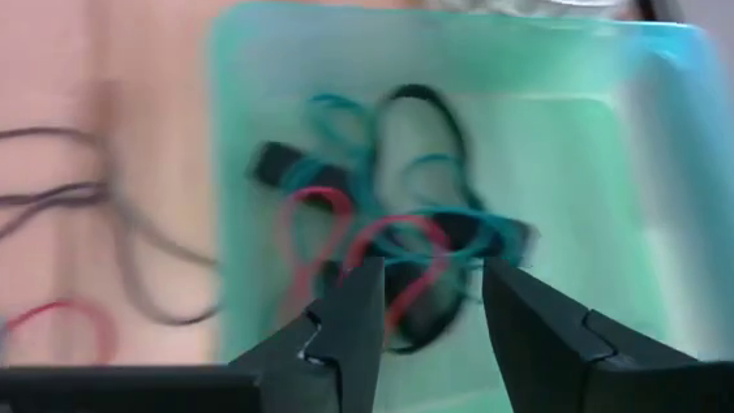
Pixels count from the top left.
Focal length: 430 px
- How much do the fingers need to go left or right to get in line with the mint-green bin located at (x=666, y=236)? [cm] Positive means right.
= 15.7
- The mint-green bin located at (x=666, y=236): still ahead of the fingertips after they advance 6.3 cm in the direction they face?
= yes
